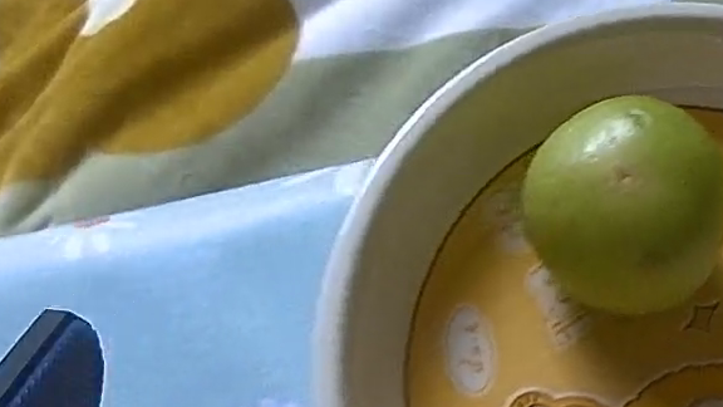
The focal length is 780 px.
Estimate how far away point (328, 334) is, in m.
0.16
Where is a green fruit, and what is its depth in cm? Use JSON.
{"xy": [624, 206], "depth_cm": 16.2}
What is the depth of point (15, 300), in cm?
19.5
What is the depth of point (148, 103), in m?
0.44
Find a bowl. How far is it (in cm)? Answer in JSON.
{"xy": [388, 196], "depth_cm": 18.0}
